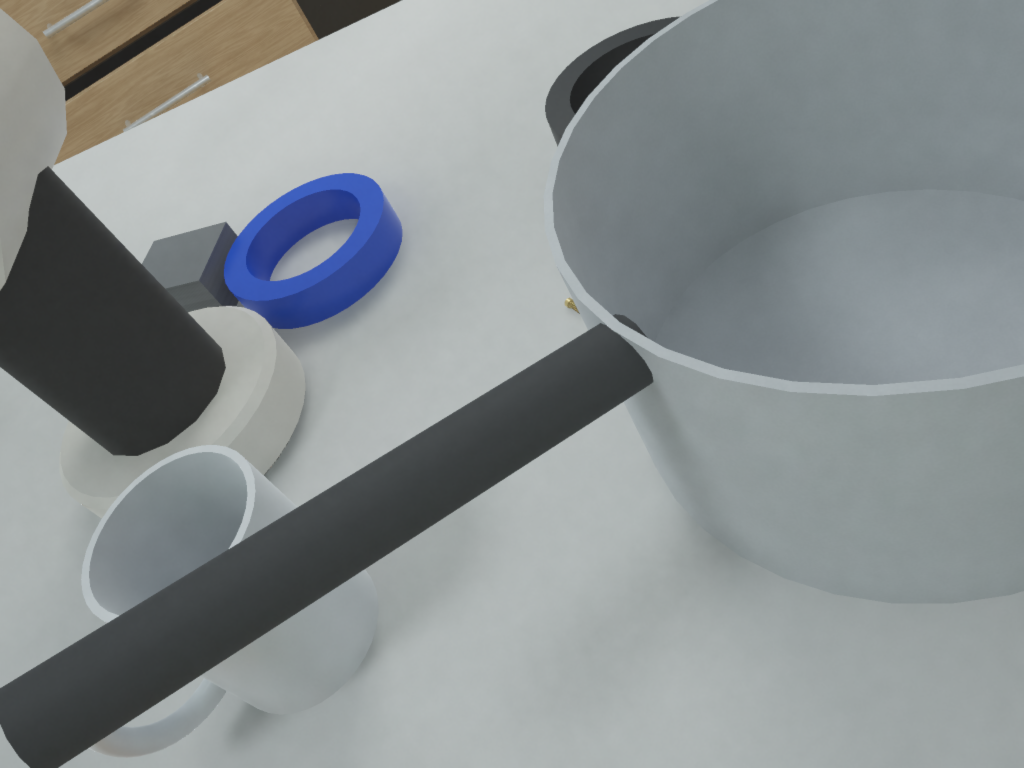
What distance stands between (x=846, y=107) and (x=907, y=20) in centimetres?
4.0

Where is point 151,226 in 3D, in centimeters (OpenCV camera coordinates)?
(-26.7, -11.7, 61.7)

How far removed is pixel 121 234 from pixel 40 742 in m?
0.527

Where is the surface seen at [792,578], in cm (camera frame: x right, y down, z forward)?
(9.4, 6.5, 27.9)

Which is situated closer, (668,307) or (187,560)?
(187,560)

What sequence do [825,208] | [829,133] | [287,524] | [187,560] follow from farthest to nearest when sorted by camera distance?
1. [825,208]
2. [829,133]
3. [187,560]
4. [287,524]

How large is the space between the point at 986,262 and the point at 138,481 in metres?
0.332

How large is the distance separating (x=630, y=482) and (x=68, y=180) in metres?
0.631

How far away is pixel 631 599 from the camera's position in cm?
29.8

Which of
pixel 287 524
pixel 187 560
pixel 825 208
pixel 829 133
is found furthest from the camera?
pixel 825 208

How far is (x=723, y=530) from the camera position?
0.934 feet

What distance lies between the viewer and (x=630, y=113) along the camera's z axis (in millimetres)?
311

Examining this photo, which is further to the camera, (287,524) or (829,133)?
(829,133)

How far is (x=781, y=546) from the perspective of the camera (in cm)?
26.2

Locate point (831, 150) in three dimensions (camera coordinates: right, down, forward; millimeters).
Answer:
(136, -100, 356)

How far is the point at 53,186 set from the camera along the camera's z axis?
334mm

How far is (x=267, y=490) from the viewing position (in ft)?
0.937

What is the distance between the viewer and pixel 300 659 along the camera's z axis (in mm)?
298

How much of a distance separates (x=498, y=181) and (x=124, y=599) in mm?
305

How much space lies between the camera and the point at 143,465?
0.390m

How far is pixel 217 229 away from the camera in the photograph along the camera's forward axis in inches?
20.08

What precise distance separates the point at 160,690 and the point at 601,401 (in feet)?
0.407
